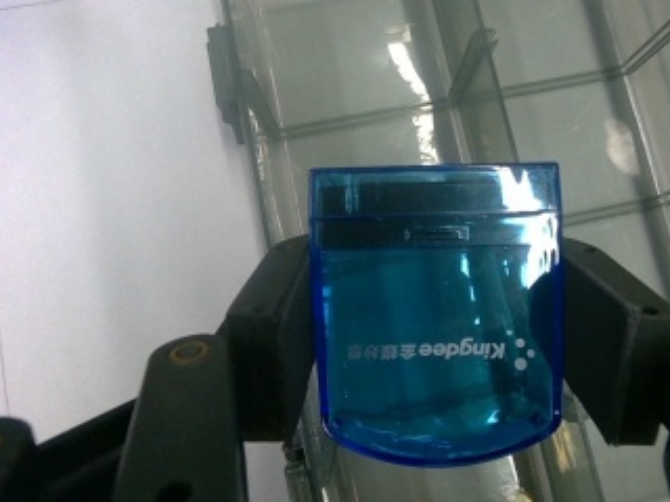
The span of the small blue translucent case seen at (436, 237) from edge to edge is 0.044 m.
